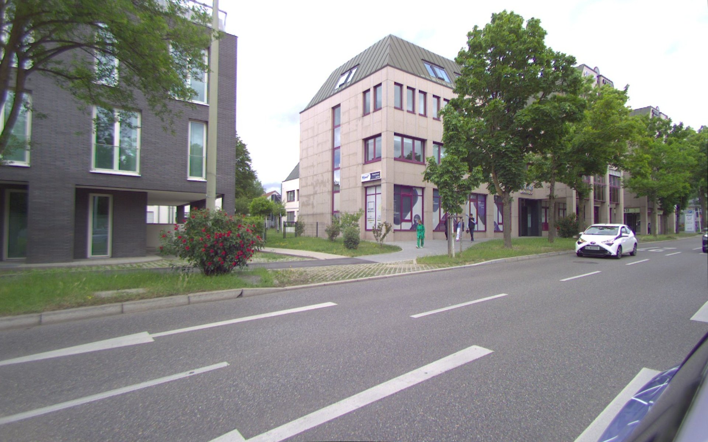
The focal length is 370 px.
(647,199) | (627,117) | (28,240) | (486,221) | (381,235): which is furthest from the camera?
(647,199)

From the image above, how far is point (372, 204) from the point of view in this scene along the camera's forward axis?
25.3 meters

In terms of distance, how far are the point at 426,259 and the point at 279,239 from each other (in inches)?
576

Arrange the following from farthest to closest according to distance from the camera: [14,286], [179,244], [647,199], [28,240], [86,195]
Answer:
1. [647,199]
2. [86,195]
3. [28,240]
4. [179,244]
5. [14,286]

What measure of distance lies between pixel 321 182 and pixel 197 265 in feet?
71.4

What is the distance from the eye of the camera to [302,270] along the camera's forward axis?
36.4 ft

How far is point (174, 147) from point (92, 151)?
3.03 metres

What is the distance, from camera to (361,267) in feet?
39.2

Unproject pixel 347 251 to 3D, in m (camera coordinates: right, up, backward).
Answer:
(-0.08, -1.65, -17.93)

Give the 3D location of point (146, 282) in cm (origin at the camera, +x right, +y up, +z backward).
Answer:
(-412, -128, -743)

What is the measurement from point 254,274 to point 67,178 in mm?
10114

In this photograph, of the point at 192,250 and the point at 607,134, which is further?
the point at 607,134

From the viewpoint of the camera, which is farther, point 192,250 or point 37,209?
point 37,209

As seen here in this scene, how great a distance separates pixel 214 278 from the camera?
7.61 m

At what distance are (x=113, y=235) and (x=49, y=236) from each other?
255 cm

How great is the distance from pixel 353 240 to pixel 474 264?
25.6 feet

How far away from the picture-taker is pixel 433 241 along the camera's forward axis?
23194 millimetres

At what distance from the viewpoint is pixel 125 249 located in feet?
53.2

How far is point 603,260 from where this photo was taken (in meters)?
13.9

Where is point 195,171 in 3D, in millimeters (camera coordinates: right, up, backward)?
(-7160, 2053, -16999)

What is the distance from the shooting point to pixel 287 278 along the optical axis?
873 centimetres

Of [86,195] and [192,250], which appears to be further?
[86,195]

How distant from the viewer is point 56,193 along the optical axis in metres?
13.8
